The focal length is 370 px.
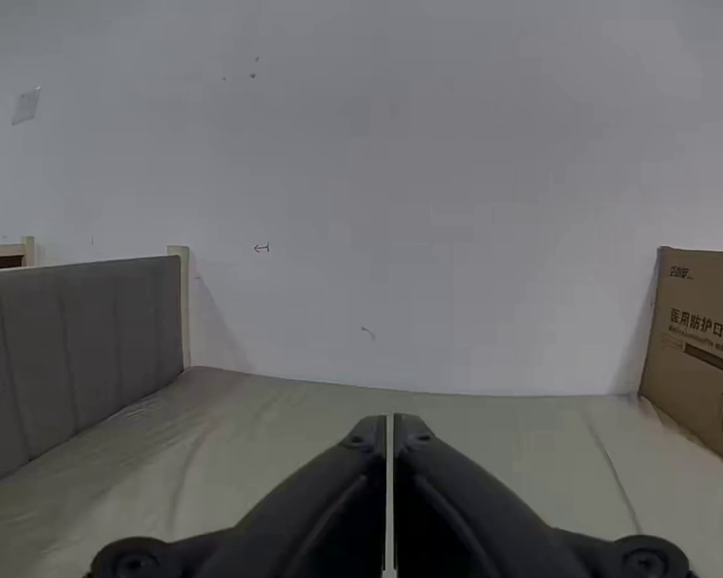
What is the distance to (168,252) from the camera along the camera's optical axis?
1.068 meters

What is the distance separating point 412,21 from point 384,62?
0.572ft

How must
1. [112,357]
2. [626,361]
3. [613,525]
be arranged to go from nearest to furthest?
[613,525] < [112,357] < [626,361]

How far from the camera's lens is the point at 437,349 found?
41.12 inches

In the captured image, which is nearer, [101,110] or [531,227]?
[531,227]

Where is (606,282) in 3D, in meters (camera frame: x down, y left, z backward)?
(-0.011, -0.752, -0.958)

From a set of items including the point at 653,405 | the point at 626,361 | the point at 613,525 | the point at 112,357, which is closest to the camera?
the point at 613,525

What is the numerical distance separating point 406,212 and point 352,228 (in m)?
0.160

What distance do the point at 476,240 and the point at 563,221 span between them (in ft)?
0.905

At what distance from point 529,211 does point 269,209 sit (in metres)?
0.764

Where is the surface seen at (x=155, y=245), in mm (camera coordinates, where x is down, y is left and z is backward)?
(-139, 697, -1112)

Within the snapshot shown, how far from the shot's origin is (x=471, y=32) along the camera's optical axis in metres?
0.901

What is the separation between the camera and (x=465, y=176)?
97.3 centimetres

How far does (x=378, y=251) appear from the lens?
1.031 m

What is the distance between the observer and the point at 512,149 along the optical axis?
94.4 cm

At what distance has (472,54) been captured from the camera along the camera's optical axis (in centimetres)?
91.3

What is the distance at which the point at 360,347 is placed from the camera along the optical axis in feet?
3.515

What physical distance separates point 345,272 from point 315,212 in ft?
0.641

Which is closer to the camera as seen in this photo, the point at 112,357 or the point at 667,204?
the point at 112,357

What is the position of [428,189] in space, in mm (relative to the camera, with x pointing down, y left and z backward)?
(-281, -186, -992)

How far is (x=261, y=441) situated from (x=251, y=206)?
0.673 meters

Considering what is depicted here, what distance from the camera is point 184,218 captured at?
1.088 metres
